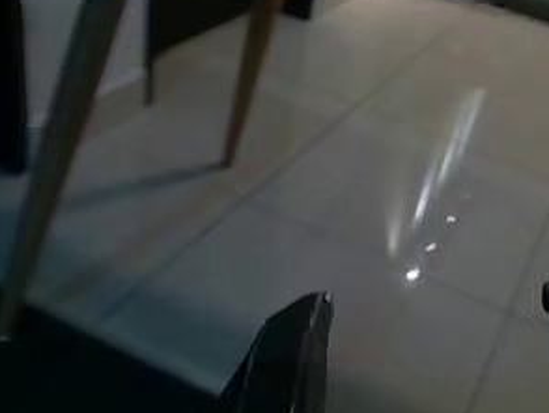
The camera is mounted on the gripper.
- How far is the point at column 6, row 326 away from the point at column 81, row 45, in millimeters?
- 456 mm
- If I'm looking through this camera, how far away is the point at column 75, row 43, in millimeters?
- 913 mm
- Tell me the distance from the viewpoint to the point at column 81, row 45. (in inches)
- 35.8 in
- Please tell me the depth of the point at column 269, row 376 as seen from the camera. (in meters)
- 0.088 m
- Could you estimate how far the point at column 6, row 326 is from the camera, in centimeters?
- 115.0 cm
